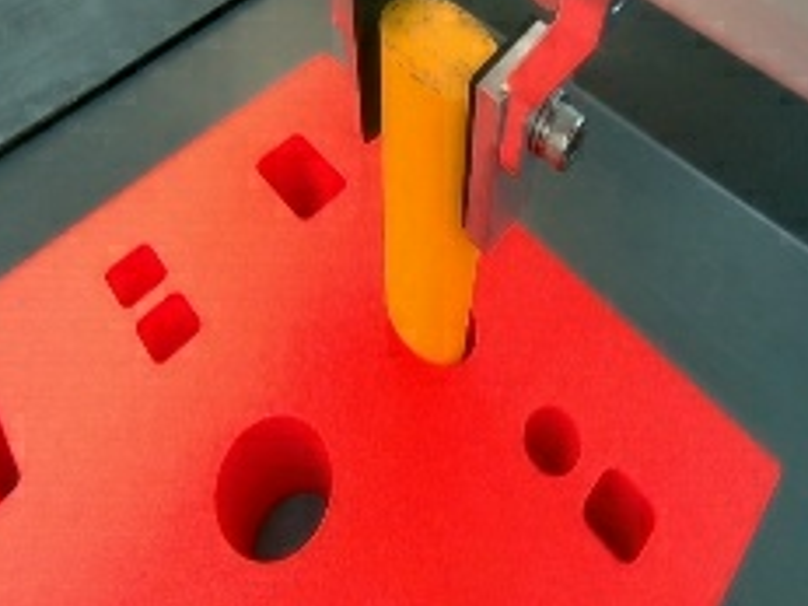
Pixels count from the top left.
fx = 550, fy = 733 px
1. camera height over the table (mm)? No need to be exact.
208 mm
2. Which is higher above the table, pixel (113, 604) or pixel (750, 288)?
Pixel (113, 604)
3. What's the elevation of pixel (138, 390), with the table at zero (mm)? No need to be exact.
48 mm
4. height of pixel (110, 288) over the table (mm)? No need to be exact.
49 mm
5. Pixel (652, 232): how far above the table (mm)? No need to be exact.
0 mm
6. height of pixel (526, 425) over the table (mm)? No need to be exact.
45 mm
